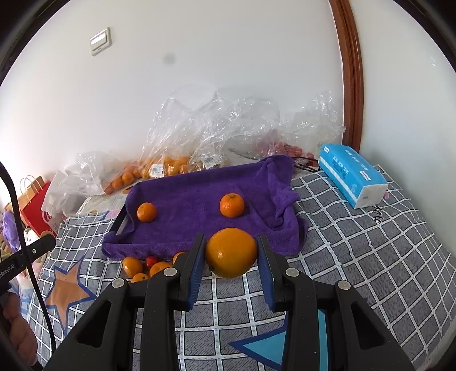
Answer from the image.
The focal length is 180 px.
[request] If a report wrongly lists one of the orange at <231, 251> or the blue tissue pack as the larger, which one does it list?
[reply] The orange
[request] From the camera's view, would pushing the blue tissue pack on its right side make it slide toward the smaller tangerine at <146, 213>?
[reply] Yes
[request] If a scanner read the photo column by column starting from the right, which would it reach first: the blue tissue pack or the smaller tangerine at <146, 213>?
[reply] The blue tissue pack
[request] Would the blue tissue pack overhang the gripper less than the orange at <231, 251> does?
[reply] No
